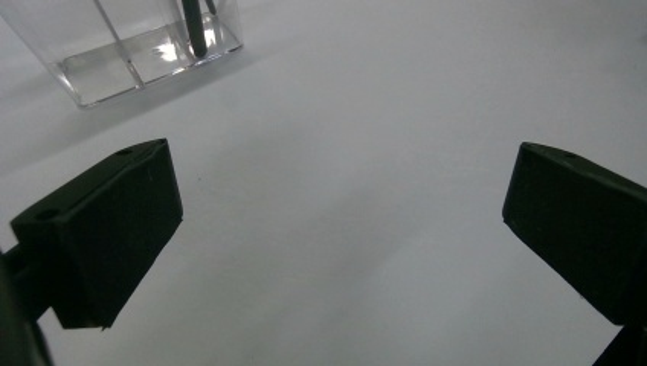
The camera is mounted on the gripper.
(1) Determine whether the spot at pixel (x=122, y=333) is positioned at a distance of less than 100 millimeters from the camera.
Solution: no
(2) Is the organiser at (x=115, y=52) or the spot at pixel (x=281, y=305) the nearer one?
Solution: The spot at pixel (x=281, y=305), I think.
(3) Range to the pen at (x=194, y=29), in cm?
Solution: Roughly 22.9 centimeters.
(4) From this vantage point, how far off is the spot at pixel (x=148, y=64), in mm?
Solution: It's roughly 236 millimeters from the lens.
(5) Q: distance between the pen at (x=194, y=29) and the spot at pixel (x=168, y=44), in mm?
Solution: Best guess: 24 millimeters.
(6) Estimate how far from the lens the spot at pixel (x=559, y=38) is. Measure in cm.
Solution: That's 29.6 centimeters.
